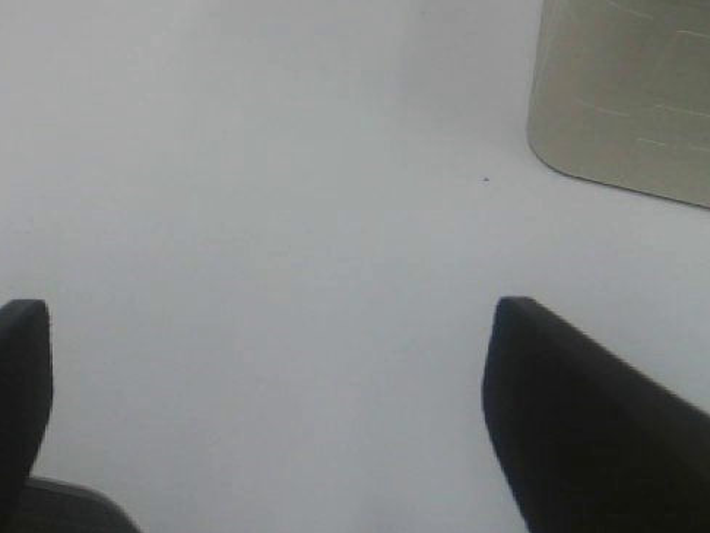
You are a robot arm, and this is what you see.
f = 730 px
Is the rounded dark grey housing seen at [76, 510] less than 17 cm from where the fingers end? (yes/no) No
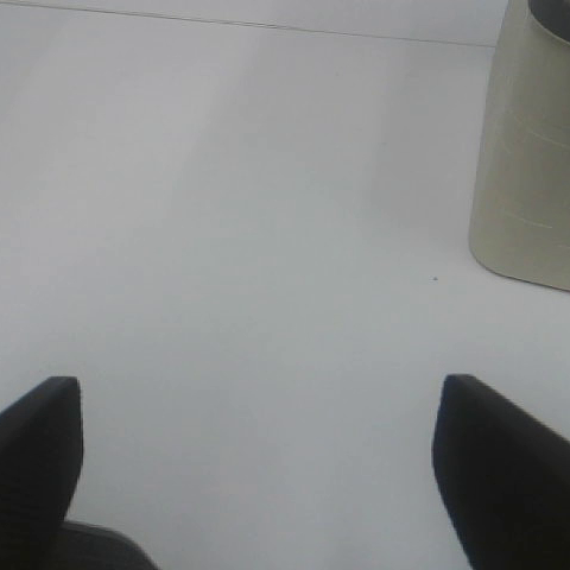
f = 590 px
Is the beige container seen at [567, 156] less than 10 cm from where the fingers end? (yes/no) No
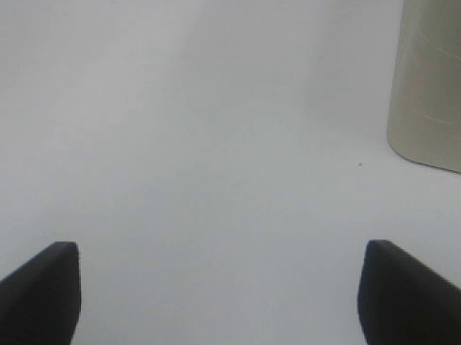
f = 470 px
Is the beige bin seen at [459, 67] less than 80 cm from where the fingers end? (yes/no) Yes
